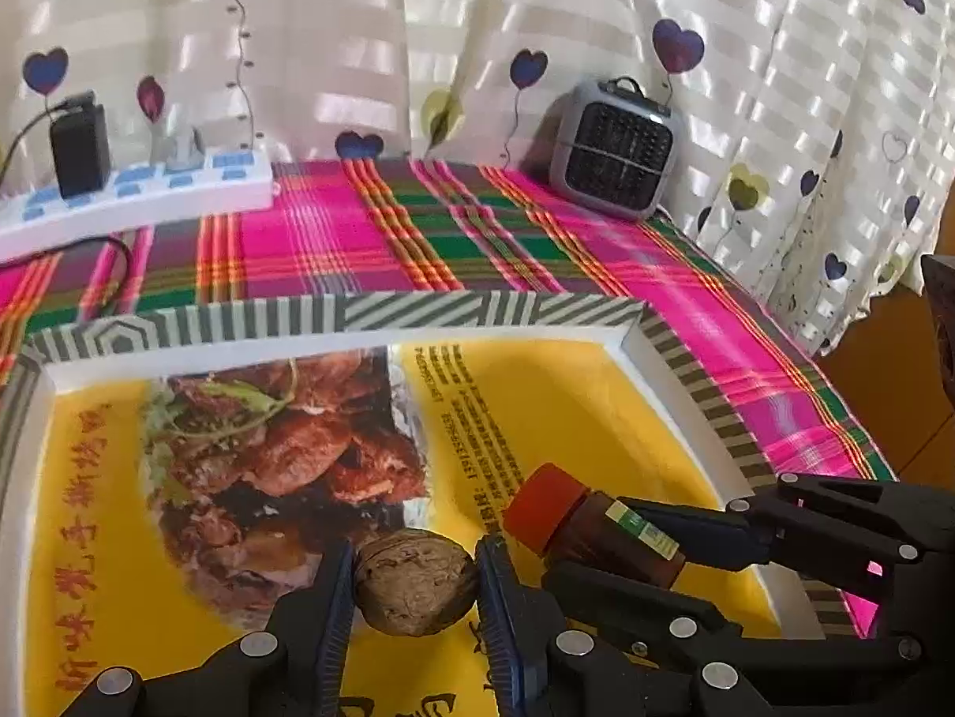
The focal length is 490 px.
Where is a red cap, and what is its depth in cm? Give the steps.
Location: (552, 493)
Endpoints: (517, 539), (566, 472)
Apparent size = sqrt((566 - 517)^2 + (539 - 472)^2) = 83 px
Real size: about 2.6 cm
Distance from the camera = focal length * real size / apparent size = 490 * 2.6 / 83 = 15.3 cm
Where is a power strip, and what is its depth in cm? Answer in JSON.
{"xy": [227, 179], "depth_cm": 30.7}
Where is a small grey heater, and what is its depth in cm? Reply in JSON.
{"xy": [618, 140], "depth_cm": 37.3}
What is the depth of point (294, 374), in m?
0.21
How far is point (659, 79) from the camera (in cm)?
38.2
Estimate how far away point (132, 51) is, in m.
0.26
